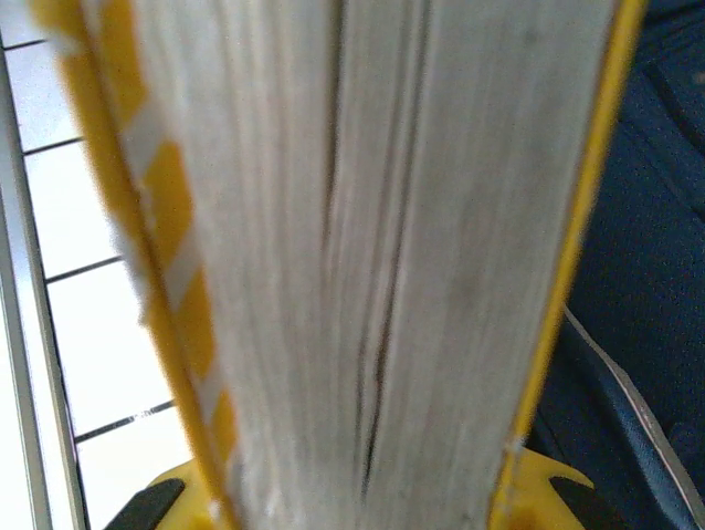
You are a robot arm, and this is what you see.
(1) How far does the camera sit from the yellow-covered book seen at (x=364, y=222)? Roughly is fine.
Solution: 5 centimeters
(2) Compare the depth of the spot at pixel (x=83, y=398) and the spot at pixel (x=92, y=211). Which is farther?
Solution: The spot at pixel (x=92, y=211)
(3) How far off is the spot at pixel (x=676, y=257) from whoever took this picture? Roughly is fine.
Solution: 24 centimeters
